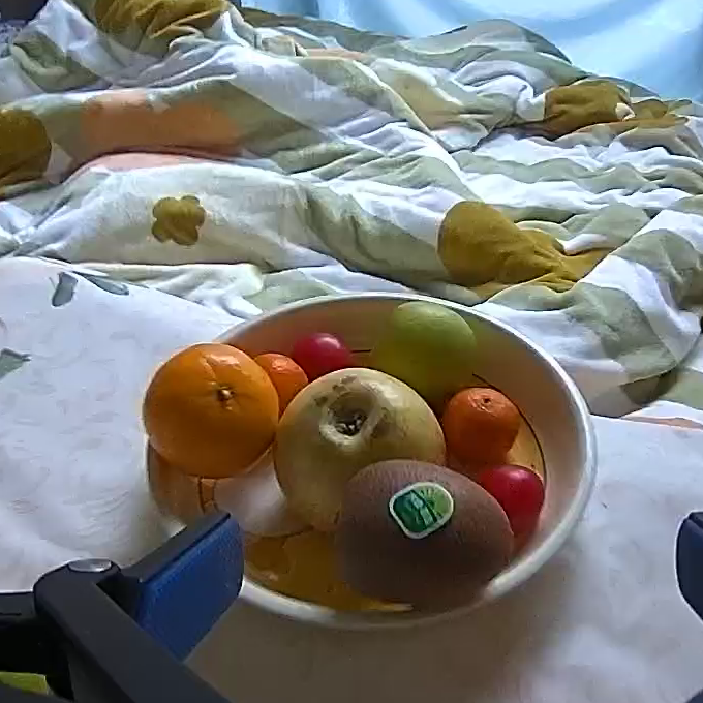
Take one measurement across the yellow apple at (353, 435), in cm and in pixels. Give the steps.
True size ≈ 6.7 cm
Edge pixels: (278, 485), (417, 395)
Apparent size = √((417 - 278)² + (485 - 395)²) = 166 px
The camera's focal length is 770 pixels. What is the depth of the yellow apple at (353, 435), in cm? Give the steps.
Distance from the camera = focal length × true size / apparent size = 770 × 6.7 / 166 = 31.1 cm
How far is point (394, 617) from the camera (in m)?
0.259
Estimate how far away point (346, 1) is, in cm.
154.0
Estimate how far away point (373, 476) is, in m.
0.265
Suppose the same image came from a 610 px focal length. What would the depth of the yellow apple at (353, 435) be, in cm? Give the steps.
Distance from the camera = focal length × true size / apparent size = 610 × 6.7 / 166 = 24.6 cm
